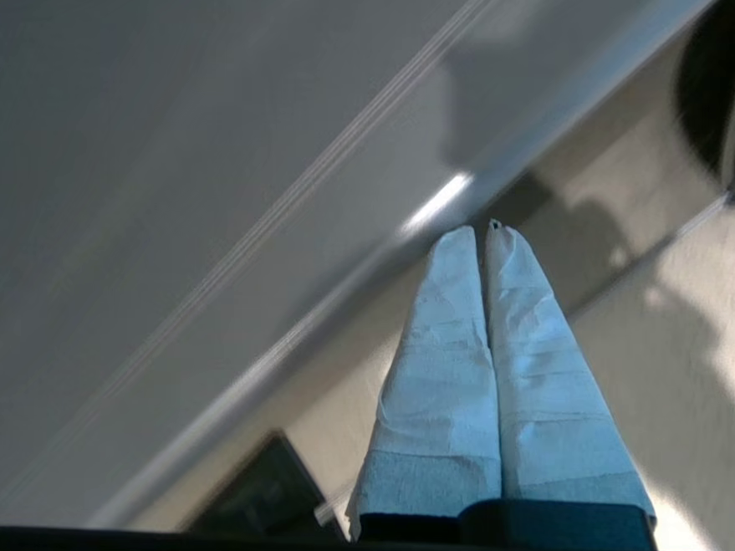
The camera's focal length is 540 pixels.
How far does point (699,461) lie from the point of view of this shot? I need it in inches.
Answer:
Approx. 12.3 inches.
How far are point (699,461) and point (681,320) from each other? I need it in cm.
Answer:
Approx. 8.9 centimeters.
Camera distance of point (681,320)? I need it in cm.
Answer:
Approx. 32.8 centimeters.
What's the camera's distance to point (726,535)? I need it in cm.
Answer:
Approx. 30.1 centimeters.
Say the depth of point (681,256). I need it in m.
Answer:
Approx. 0.332 meters.
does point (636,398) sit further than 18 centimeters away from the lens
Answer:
Yes.
